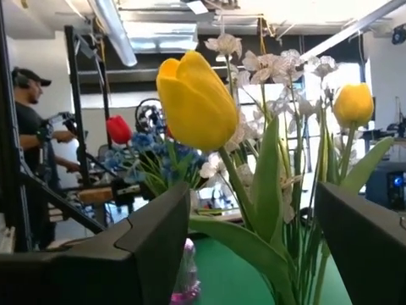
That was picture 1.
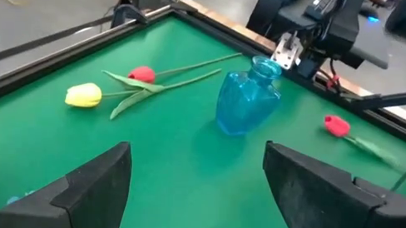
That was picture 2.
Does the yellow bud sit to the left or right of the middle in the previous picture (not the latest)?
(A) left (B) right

B

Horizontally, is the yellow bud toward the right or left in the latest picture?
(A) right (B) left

B

